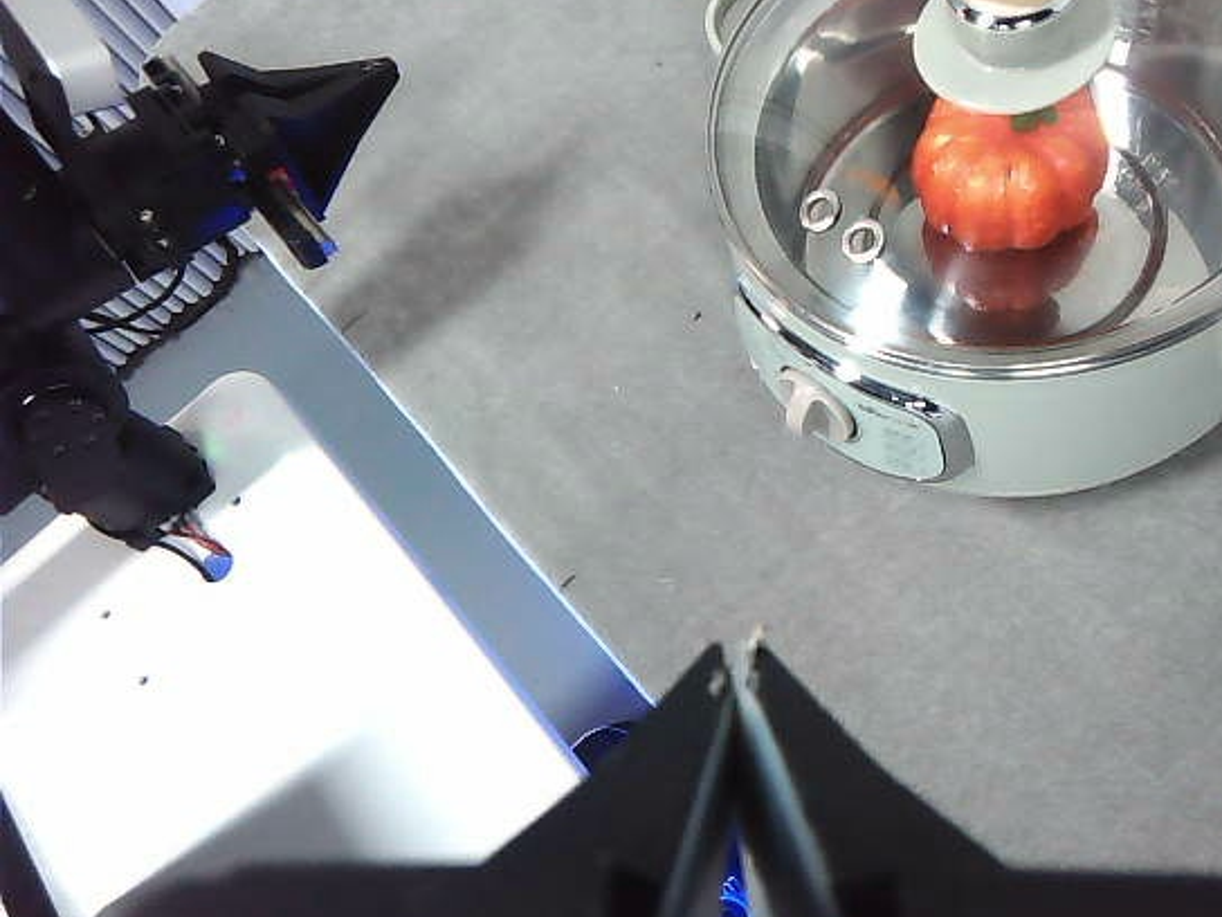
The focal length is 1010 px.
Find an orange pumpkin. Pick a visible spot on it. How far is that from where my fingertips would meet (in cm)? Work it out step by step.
Where the fingertips would meet: pixel (735, 668), depth ≈ 13.4 cm
Orange pumpkin: pixel (1005, 183), depth ≈ 41.9 cm
Ahead = object depth - fingertip depth = 41.9 - 13.4 = 28.5 cm
Right of the fingertips ≈ 11.1 cm
Down from the fingertips ≈ -14.5 cm
Distance = √(ahead² + right² + down²) = √(28.5² + 11.1² + (-14.5)²) = 33.8 cm
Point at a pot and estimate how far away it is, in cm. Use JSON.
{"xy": [1029, 374], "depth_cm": 34.7}
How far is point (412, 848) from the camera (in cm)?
47.4
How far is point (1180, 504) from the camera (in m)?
0.453
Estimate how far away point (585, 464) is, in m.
0.528
